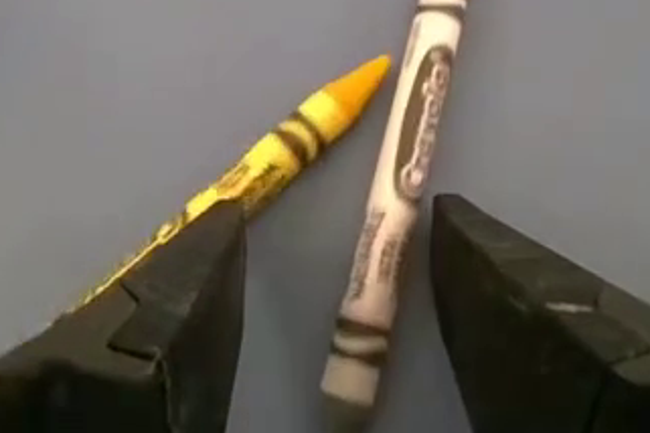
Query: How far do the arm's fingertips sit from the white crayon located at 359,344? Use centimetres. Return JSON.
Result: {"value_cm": 1.8}
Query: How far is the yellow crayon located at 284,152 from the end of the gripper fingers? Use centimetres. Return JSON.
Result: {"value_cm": 1.6}
